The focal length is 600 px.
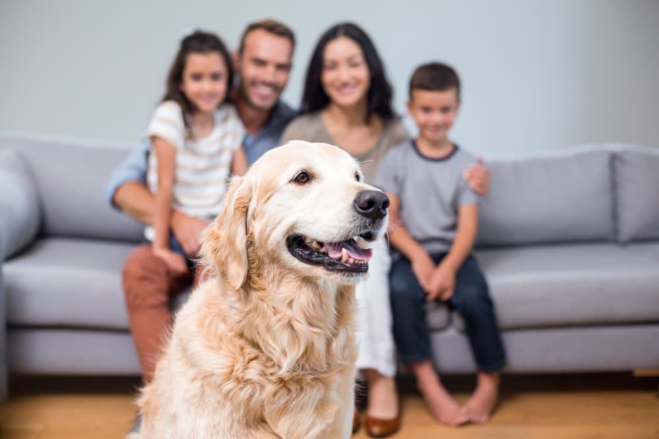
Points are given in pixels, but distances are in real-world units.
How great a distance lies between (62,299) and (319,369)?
51.0 inches

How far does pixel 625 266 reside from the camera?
231 cm

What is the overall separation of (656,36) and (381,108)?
2151 mm

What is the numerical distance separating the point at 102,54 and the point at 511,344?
2.74 meters

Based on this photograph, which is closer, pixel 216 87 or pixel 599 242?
pixel 216 87

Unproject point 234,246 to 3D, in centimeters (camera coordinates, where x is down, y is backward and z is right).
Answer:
(6, -126, -20)

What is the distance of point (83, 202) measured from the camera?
276cm

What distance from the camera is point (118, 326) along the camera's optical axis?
2.18 meters

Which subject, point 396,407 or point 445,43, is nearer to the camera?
point 396,407

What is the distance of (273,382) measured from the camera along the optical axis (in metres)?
1.25

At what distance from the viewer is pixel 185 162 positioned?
2338 millimetres

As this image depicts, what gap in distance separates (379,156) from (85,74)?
2007mm

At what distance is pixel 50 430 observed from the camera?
206cm

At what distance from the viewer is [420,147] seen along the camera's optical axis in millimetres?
2424

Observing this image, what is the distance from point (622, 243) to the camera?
2.78 meters

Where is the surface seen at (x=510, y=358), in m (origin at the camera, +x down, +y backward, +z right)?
(0.51, -2.21, 0.67)

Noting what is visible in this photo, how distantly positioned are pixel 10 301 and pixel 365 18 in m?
2.42

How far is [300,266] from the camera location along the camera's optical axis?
125 centimetres

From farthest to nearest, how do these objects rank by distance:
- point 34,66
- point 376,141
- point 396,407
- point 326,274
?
point 34,66
point 376,141
point 396,407
point 326,274

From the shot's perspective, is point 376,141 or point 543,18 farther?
point 543,18

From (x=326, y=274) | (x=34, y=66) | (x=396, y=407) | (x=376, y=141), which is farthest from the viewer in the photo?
(x=34, y=66)

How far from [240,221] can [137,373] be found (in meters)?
1.25

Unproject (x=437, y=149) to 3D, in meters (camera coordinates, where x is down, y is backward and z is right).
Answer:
(-0.28, -2.42, 0.44)
